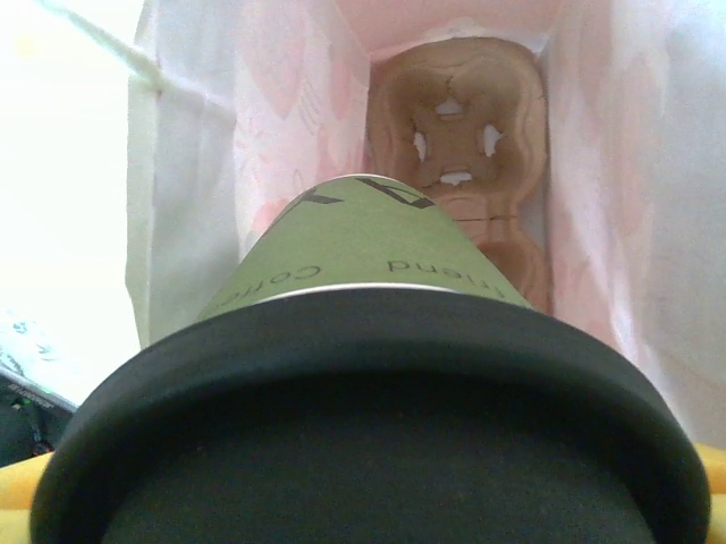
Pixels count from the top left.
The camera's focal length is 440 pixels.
**Question:** In this photo, does the spot at [39, 228] lie less than 0.3 m from the point the shot was taken from?
(A) Yes
(B) No
**Answer:** (B) No

**Question:** How far back from the lens is the spot at [38, 387]?
(A) 0.40 m
(B) 2.18 m
(C) 1.24 m
(D) 0.71 m
**Answer:** (A) 0.40 m

**Question:** How far is the spot at [110, 350] from me, looking through this camera?
(A) 0.69 m
(B) 1.24 m
(C) 0.39 m
**Answer:** (C) 0.39 m

**Question:** Estimate depth: the spot at [330, 458].
(A) 0.03 m
(B) 0.05 m
(C) 0.08 m
(D) 0.02 m
**Answer:** (B) 0.05 m

**Question:** What's the depth of the spot at [82, 292] in this frame?
(A) 1.73 m
(B) 3.67 m
(C) 0.38 m
(D) 0.81 m
**Answer:** (C) 0.38 m

